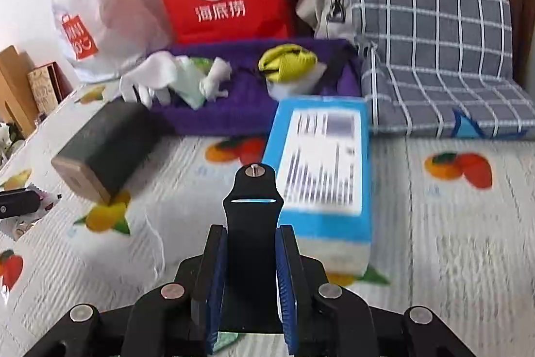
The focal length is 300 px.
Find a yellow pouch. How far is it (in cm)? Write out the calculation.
Pixel: (286, 62)
Edge pixels: (261, 72), (313, 52)
Span in pixels = √((313 − 261)² + (72 − 52)²) = 56 px
Physical span ≈ 7.1 cm
Distance = focal length × physical span ÷ span in pixels = 300 × 7.1 ÷ 56 = 38.0 cm
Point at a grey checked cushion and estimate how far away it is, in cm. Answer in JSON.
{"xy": [432, 18], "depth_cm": 33.3}
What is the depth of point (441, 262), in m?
0.197
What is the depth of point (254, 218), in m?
0.125
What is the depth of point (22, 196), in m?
0.189
